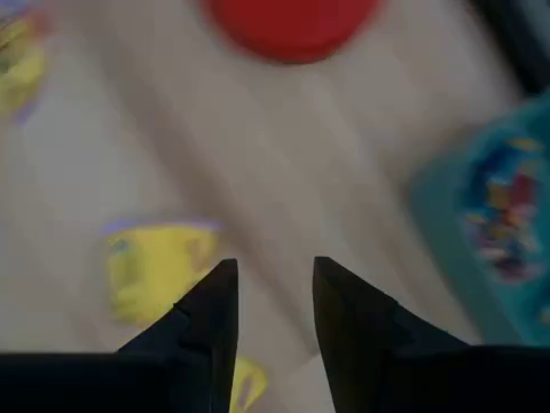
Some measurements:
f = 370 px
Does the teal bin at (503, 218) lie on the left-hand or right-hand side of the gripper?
right
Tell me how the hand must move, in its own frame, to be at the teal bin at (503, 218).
19.7 centimetres right, 5.0 centimetres down, 16.5 centimetres forward
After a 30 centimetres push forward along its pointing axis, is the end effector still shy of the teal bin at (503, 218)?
no
